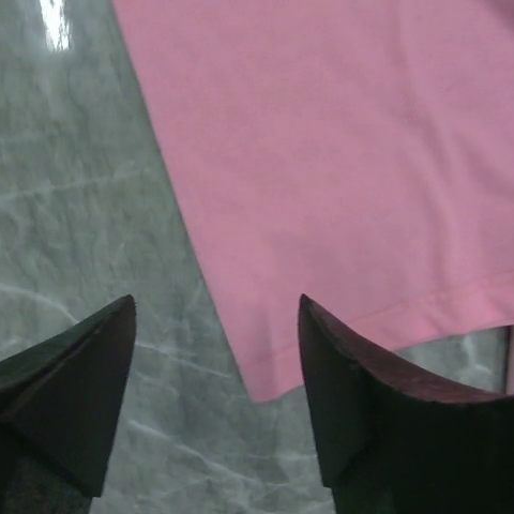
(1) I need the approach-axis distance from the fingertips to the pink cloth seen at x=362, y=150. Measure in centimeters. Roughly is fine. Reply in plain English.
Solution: 8 cm along the approach axis.
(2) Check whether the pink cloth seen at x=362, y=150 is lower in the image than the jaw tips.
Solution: No.
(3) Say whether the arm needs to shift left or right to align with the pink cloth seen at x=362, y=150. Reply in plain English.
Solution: For the pink cloth seen at x=362, y=150, it's right.
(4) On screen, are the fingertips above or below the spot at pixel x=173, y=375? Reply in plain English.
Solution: The fingertips appear above the spot at pixel x=173, y=375 in the picture.
